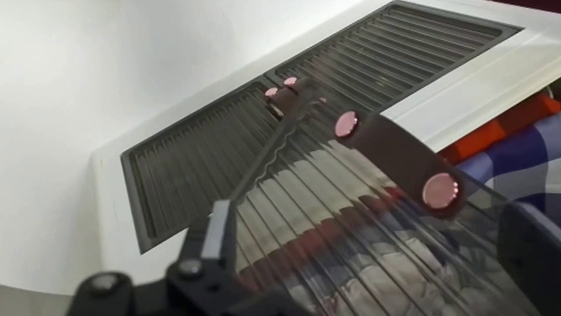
[request] Guess how far point 138,238 is from the lens. In mm, please.
[reply] 415mm
[request] I need to know which of point 241,263 and point 259,188 is farther from the camera.
[reply] point 259,188
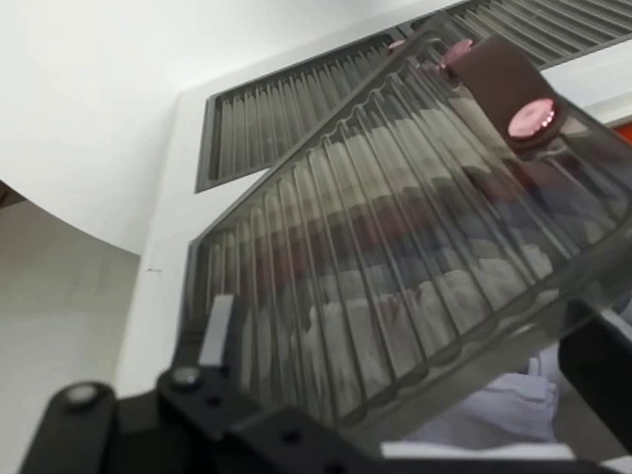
[request] Guess how far point 51,411 is from the lens. In mm, please.
[reply] 101mm
[request] I need to know which of point 594,26 and point 291,468 is farther from the camera.
[reply] point 594,26
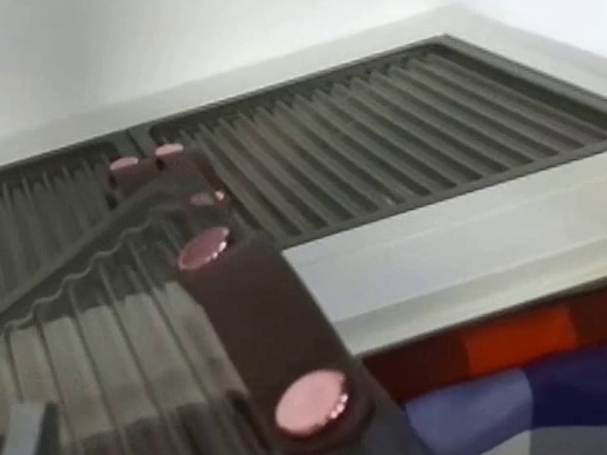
[request] Guess how far point 55,181 is from the lens. In mm, please.
[reply] 536mm
[request] I need to know which of point 275,25 and point 89,227 is farther from the camera.
[reply] point 275,25
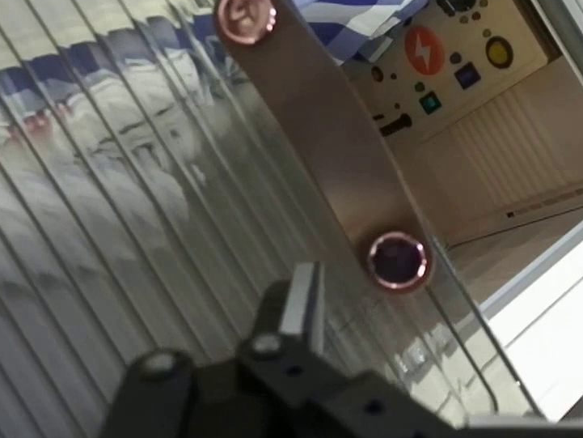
[request] Guess how far point 519,121 is from the lens. In mm, please.
[reply] 445mm
[request] I need to know which of point 264,367 and point 568,87 is farther from the camera.
[reply] point 568,87
